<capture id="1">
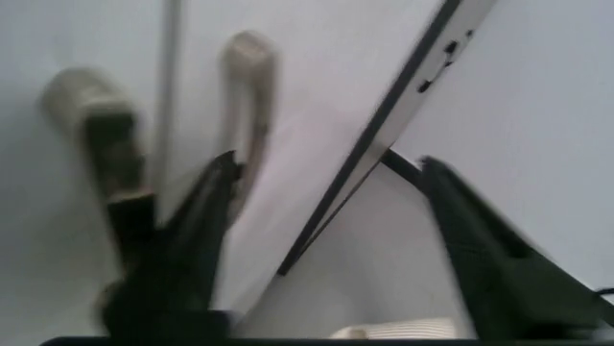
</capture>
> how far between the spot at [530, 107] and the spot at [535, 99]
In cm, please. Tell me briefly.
Somewhere around 2.5 centimetres.
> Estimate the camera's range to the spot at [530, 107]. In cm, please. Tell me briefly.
92.2 centimetres or so.
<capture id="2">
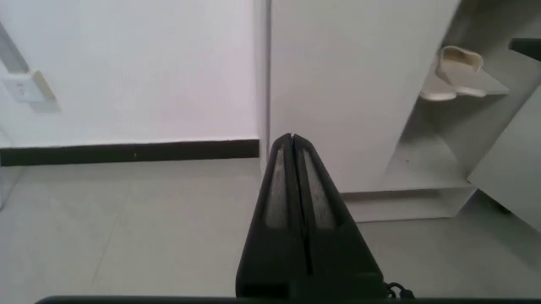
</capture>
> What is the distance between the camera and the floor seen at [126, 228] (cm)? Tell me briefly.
That's 56.8 centimetres.
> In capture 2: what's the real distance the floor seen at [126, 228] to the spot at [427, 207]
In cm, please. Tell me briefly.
64.7 centimetres or so.
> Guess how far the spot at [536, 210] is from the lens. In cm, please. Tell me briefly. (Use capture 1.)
102.9 centimetres from the camera.
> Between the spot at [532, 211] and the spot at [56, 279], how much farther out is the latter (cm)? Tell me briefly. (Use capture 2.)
Approximately 7.4 centimetres.
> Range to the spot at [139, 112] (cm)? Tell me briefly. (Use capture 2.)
About 60.9 centimetres.
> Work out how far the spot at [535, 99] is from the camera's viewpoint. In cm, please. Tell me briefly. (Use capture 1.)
Approximately 90.9 centimetres.
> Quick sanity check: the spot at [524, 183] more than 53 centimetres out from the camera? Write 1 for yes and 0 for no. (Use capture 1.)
1
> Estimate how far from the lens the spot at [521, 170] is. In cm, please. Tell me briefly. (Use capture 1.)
The depth is 99.8 centimetres.
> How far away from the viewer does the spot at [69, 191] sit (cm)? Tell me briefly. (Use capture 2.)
Approximately 62.7 centimetres.
